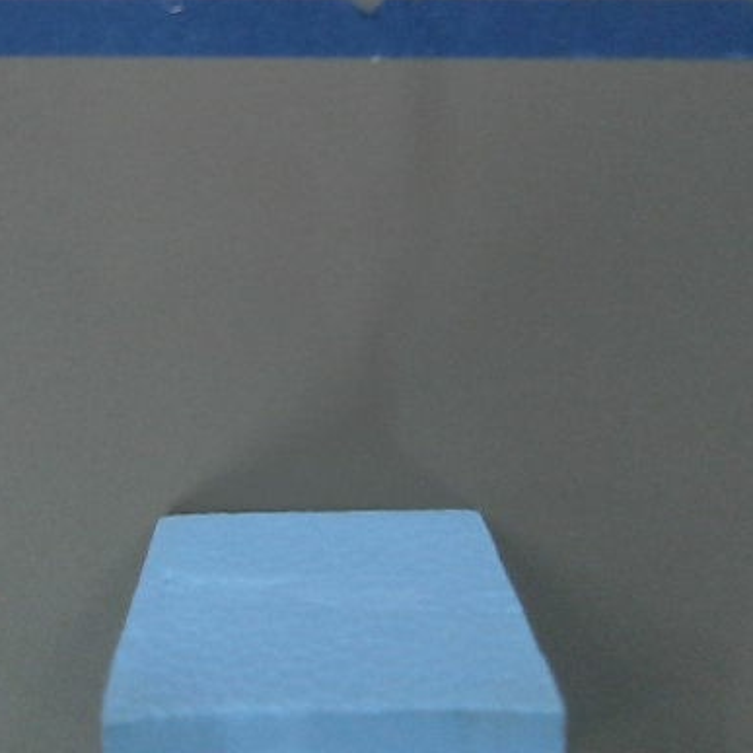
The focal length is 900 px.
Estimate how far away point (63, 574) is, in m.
0.179
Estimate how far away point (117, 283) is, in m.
0.167
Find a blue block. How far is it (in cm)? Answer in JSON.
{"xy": [286, 631], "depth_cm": 13.0}
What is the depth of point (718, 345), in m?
0.162
